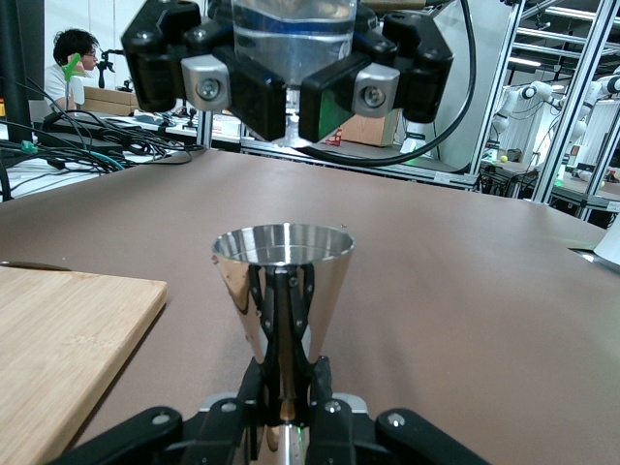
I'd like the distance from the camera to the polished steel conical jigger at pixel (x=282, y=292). Roughly 11.3 cm.
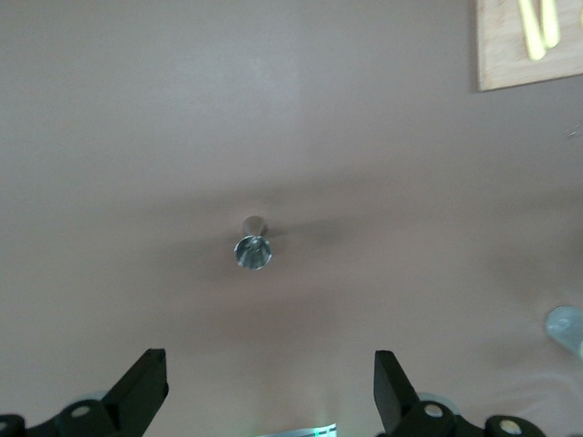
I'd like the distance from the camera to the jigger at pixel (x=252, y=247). Roughly 47.1 cm.
